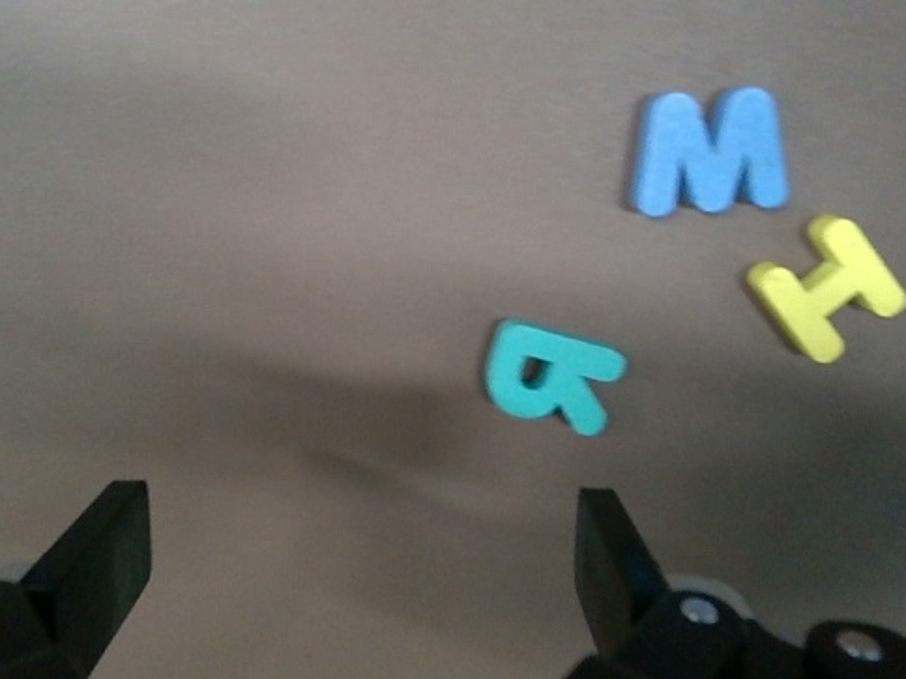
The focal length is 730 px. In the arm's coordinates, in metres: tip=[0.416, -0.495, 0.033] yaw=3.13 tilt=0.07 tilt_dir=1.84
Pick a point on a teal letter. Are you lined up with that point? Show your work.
Teal letter: pixel (553, 373)
Spot straight below the gripper: (370, 445)
Offset right in the image ≈ 0.050 m
Offset up in the image ≈ 0.023 m
Image right, in the arm's axes = (cos(yaw), sin(yaw)) = (cos(3.13), sin(3.13)) = (-1.000, 0.012)
Image up, in the arm's axes = (-sin(yaw), cos(yaw)) = (-0.012, -1.000)
Move = offset right × image right + offset up × image up = 0.050 × (-1.000, 0.012) + 0.023 × (-0.012, -1.000) = (-0.050, -0.022) m
Goal = tip + move = (0.416, -0.495) + (-0.050, -0.022) = (0.366, -0.517) m
Distance to move = √((-0.050)² + (-0.022)²) = 0.055 m
Lined up (within 0.02 m)? 0.055 ≥ 0.02, so no
